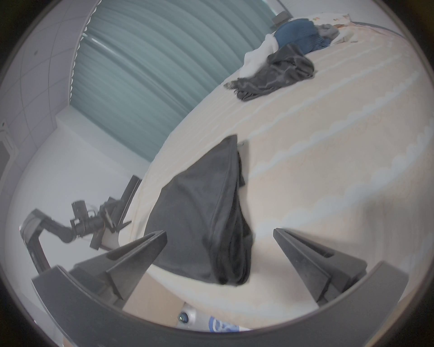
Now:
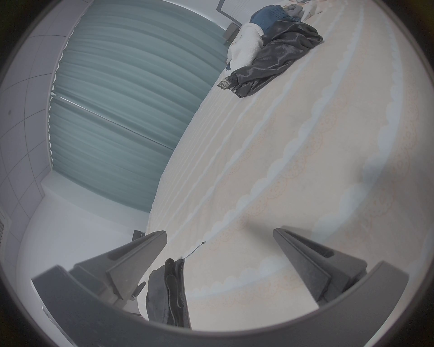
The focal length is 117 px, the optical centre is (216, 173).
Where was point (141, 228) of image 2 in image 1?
[139, 174]
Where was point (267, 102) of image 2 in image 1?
[242, 116]
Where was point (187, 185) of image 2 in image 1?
[182, 150]
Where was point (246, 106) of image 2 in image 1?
[234, 110]
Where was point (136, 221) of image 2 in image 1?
[137, 166]
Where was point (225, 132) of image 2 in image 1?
[216, 124]
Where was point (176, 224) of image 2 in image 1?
[167, 174]
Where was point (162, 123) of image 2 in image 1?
[185, 84]
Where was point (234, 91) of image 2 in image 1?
[236, 92]
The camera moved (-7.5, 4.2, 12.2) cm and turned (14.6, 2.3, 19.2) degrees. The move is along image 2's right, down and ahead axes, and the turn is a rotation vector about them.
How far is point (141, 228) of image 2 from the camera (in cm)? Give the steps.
Match in image 1: (139, 174)
Lens distortion: too large to triangulate
Estimated depth ≈ 194.5 cm
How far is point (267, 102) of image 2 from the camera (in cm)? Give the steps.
Match in image 1: (242, 116)
Lens distortion: too large to triangulate
Estimated depth ≈ 17.3 cm
